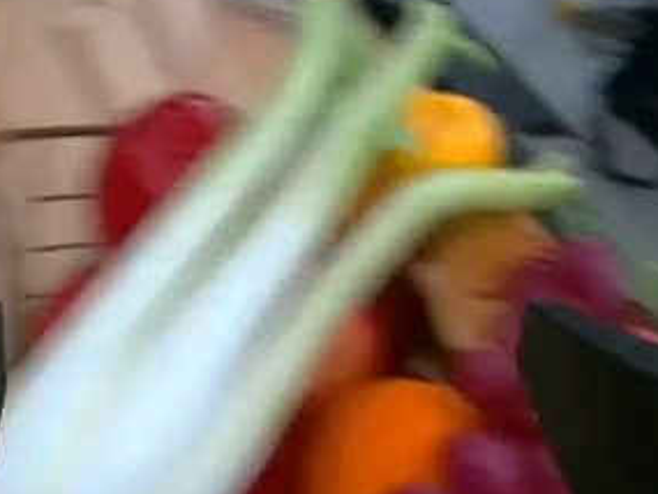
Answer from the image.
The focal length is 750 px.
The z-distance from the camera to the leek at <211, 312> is 194 mm.
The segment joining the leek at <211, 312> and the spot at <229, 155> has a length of 62 mm.
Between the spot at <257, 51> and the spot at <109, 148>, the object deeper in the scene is the spot at <257, 51>.
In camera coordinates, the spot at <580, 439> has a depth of 101 mm.
